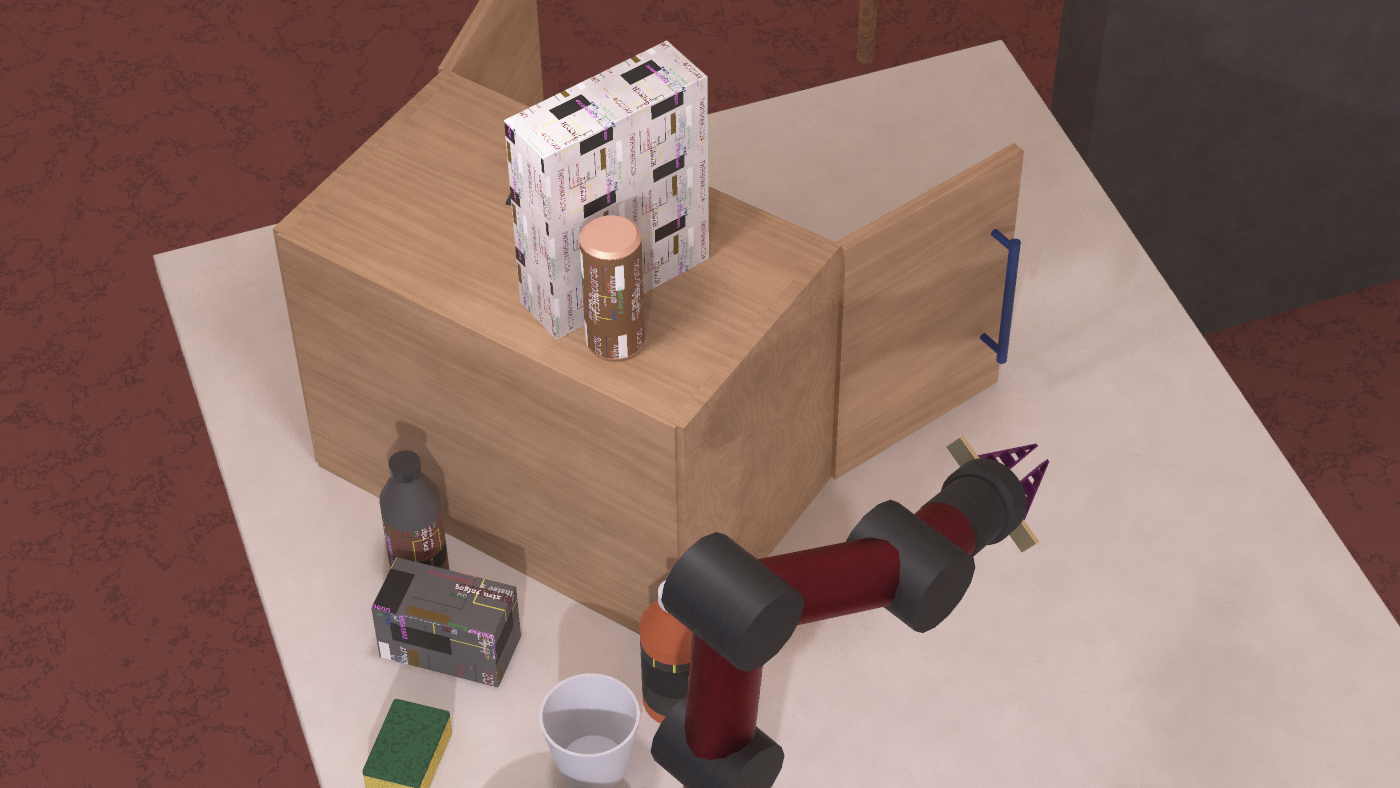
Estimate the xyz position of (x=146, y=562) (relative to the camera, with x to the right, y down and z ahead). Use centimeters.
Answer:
(-76.2, 23.2, 356.8)

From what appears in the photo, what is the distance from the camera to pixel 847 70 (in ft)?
13.885

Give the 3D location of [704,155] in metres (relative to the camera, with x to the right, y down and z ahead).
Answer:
(0.004, -0.209, 2.276)

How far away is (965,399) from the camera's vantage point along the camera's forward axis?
2698 millimetres

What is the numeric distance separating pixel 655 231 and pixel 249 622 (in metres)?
1.401

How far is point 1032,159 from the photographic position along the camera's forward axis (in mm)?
2946

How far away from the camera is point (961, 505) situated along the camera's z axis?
7.205 ft

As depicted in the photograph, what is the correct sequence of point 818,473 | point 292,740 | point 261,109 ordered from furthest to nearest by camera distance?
point 261,109 > point 292,740 > point 818,473

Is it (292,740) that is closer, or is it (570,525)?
(570,525)

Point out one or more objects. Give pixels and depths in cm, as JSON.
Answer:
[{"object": "bottle", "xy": [412, 513], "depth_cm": 244.9}, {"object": "sponge", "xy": [408, 746], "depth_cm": 238.3}]

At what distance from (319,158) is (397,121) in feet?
5.360

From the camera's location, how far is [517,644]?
2.500 metres

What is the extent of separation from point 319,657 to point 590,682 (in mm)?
287

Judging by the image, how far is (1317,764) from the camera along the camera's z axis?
2402mm

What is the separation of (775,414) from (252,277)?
710 millimetres

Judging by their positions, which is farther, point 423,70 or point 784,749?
point 423,70

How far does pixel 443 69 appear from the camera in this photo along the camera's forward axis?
8.377 feet

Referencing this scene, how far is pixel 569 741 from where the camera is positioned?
2417mm
